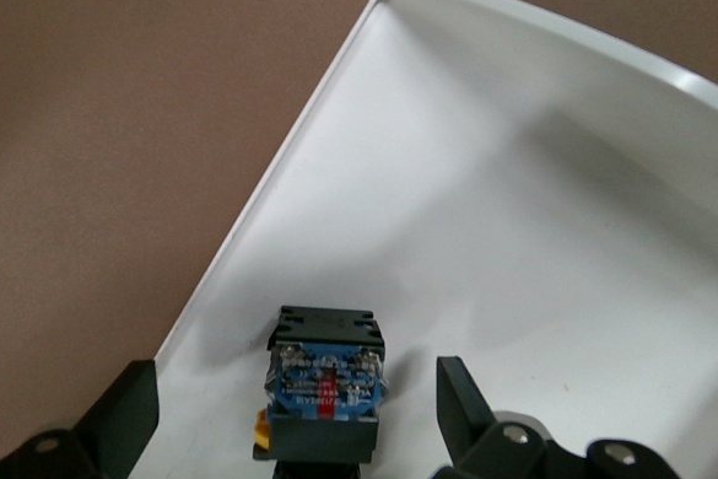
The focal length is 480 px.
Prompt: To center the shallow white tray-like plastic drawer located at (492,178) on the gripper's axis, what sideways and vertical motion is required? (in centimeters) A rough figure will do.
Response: Right by 7 centimeters, up by 6 centimeters

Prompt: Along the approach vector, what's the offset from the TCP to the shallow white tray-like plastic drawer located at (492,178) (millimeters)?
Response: 6 millimeters

